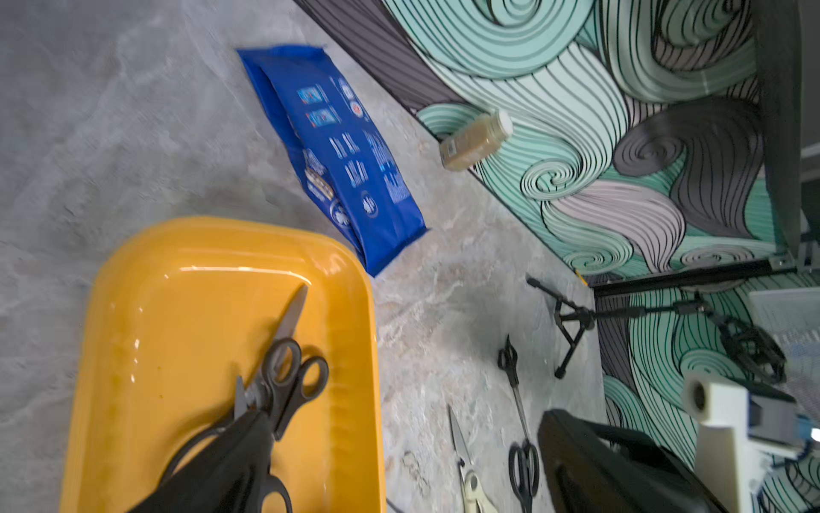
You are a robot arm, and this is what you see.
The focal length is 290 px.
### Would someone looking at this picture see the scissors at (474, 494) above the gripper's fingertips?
no

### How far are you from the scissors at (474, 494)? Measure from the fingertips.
34.8 cm

